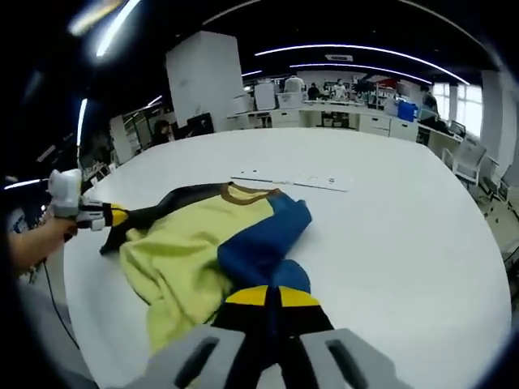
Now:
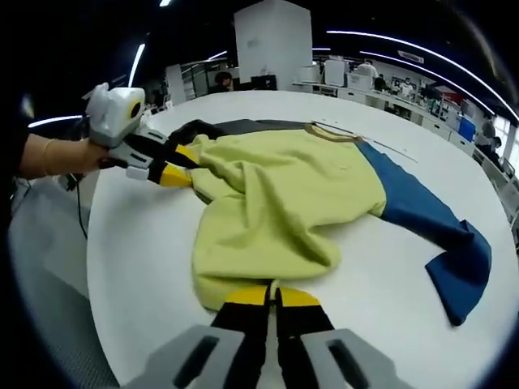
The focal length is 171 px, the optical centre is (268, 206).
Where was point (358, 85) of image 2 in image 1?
[289, 103]
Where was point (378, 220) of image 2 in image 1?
hidden
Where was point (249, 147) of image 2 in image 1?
[167, 237]
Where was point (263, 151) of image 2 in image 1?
[179, 241]
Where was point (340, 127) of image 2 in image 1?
[259, 178]
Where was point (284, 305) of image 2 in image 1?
on the gripper
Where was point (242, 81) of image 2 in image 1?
[179, 125]
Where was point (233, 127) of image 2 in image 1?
[161, 207]
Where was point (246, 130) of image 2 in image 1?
[171, 207]
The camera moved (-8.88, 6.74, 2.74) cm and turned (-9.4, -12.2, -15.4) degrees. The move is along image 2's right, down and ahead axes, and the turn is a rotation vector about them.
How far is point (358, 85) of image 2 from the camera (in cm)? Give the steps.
Same point in image 1: (289, 103)
Lens distortion: too large to triangulate
Depth by eye ≈ 150.8 cm
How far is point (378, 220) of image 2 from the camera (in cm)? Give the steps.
Same point in image 1: hidden, so can't triangulate
Depth by eye ≈ 16.0 cm
